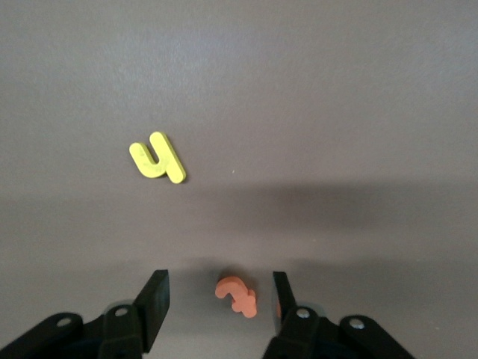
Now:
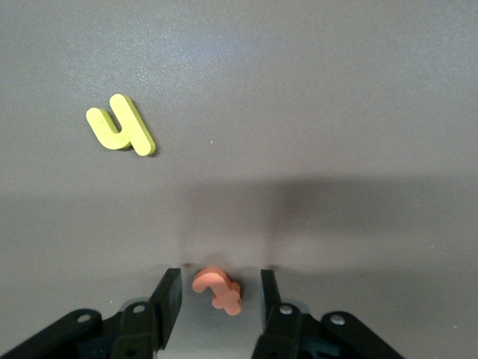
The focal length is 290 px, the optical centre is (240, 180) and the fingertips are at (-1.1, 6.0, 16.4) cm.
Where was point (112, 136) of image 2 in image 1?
[150, 166]
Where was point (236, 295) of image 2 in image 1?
[253, 299]
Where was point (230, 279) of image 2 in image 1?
[248, 287]
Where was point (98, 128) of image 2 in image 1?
[139, 160]
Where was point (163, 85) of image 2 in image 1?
[193, 124]
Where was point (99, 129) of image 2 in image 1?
[140, 160]
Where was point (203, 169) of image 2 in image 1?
[226, 193]
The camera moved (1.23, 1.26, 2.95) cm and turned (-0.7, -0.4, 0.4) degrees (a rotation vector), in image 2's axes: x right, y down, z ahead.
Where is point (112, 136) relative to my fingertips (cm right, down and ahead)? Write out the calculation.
Match in image 1: (150, 166)
Lens distortion: small
With the camera's turn undone = (150, 166) rotated by (0.7, 0.4, -0.4) degrees = (152, 163)
Parallax in x = 152 - 112 = 40 px
Pixels from centre = 152 - 240 = -88 px
Depth = (focal length · move right - pixels from centre · move ahead) / parallax = (290 · 1.23 - (-88) · 2.95) / 40 = (356.7 - (-259.6)) / 40 = 616.3 / 40 = 15.4 cm
Right of the camera = (x - centre x) · depth / focal length = (112 - 240) · 15.4 / 290 = -6.8 cm
Down from the camera = (y - centre y) · depth / focal length = (136 - 180) · 15.4 / 290 = -2.3 cm
Offset = (right, down, depth) - fingertips = (-6.8, -2.3, 15.4) - (-1.1, 6.0, 16.4) = (-5.7, -8.3, -1.0) cm
Is that point where the fingertips would close? no
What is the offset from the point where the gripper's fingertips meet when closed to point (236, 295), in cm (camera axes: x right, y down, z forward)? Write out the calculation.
Match in image 1: (253, 299)
Lens distortion: small
With the camera's turn undone = (253, 299) rotated by (0.7, 0.4, -0.4) degrees = (256, 295)
Parallax in x = 256 - 236 = 20 px
Pixels from centre = 256 - 240 = 16 px
Depth = (focal length · move right - pixels from centre · move ahead) / parallax = (290 · 1.23 - 16 · 2.95) / 20 = (356.7 - 47.2) / 20 = 309.5 / 20 = 15.5 cm
Right of the camera = (x - centre x) · depth / focal length = (236 - 240) · 15.5 / 290 = -0.2 cm
Down from the camera = (y - centre y) · depth / focal length = (295 - 180) · 15.5 / 290 = 6.1 cm
Offset = (right, down, depth) - fingertips = (-0.2, 6.1, 15.5) - (-1.1, 6.0, 16.4) = (0.9, 0.1, -0.9) cm
Is that point where the fingertips would close? yes
